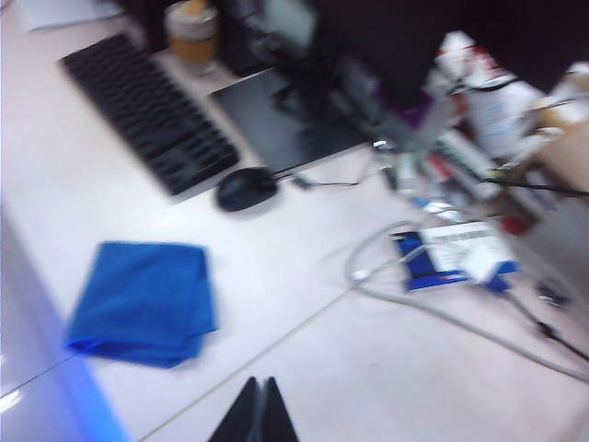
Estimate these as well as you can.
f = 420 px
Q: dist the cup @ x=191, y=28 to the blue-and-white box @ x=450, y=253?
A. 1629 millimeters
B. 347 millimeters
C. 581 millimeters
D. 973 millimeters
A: C. 581 millimeters
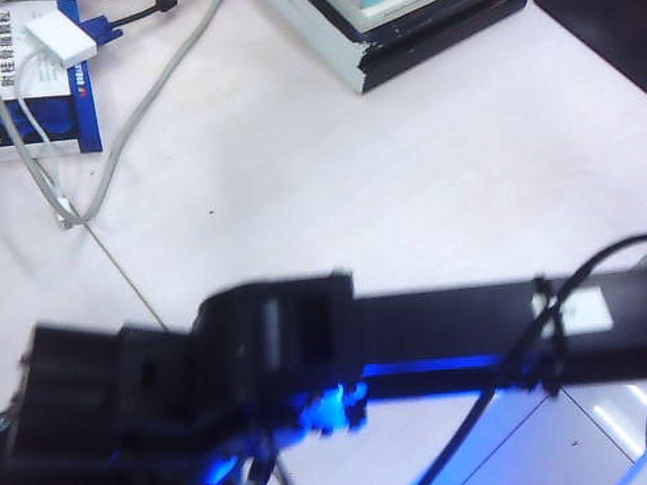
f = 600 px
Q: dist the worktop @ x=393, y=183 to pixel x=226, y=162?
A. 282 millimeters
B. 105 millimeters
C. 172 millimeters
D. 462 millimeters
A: C. 172 millimeters
